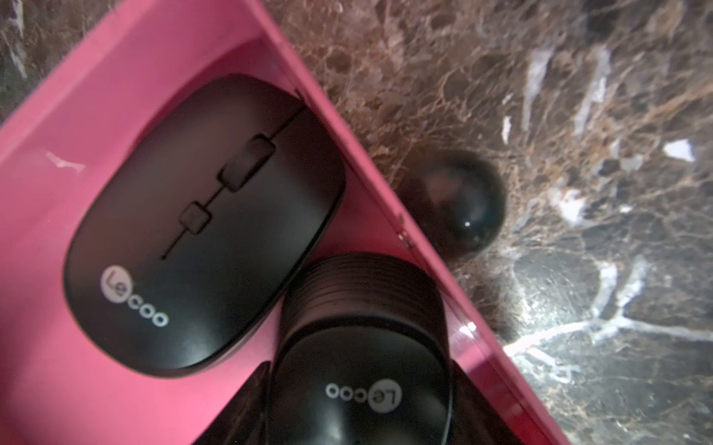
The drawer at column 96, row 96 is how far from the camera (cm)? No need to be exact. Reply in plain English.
Seen from the camera, the drawer at column 96, row 96 lies at a depth of 7 centimeters.
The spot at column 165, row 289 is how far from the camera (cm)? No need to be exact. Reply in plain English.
Seen from the camera, the spot at column 165, row 289 lies at a depth of 7 centimeters.
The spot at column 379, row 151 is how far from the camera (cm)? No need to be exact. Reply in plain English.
Seen from the camera, the spot at column 379, row 151 lies at a depth of 11 centimeters.
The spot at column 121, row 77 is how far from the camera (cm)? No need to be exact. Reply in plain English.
Seen from the camera, the spot at column 121, row 77 lies at a depth of 7 centimeters.
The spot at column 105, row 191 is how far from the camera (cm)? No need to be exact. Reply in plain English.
Seen from the camera, the spot at column 105, row 191 lies at a depth of 7 centimeters.
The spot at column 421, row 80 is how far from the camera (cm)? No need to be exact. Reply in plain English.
Seen from the camera, the spot at column 421, row 80 lies at a depth of 9 centimeters.
